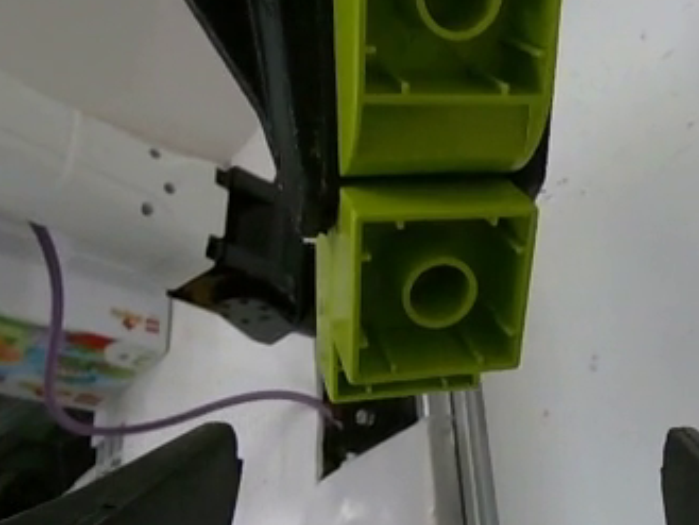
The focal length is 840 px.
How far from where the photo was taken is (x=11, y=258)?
2.809 feet

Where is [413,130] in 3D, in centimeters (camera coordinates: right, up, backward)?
(1.0, 2.1, -13.4)

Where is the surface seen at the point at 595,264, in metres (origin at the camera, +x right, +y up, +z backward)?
(0.134, -0.001, -0.442)

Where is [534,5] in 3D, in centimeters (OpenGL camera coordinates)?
(2.8, 3.9, -12.8)

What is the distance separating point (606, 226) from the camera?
1.453 feet

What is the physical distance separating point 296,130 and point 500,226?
3.7 centimetres

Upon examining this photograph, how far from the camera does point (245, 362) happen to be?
0.756 m

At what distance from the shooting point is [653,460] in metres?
0.370

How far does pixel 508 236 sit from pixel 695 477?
1.99 inches

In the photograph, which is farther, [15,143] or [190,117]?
[190,117]

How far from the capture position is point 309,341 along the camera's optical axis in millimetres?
669

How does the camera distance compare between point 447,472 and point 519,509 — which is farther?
point 447,472

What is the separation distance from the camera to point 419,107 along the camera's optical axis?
0.132 m

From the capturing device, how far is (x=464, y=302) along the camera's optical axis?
0.144 meters

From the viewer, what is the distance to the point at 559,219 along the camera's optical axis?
47.7cm

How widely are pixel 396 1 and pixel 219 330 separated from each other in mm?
715

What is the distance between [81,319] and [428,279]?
776mm

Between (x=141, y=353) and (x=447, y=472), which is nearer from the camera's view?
(x=447, y=472)

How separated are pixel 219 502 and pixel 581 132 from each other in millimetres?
395

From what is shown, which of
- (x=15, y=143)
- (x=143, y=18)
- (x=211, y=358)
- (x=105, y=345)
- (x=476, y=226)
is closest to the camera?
(x=476, y=226)

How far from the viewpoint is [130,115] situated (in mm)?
843

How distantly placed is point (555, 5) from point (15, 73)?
0.751 metres

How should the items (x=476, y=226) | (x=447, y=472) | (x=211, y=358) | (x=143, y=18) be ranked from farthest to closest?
(x=211, y=358) → (x=143, y=18) → (x=447, y=472) → (x=476, y=226)
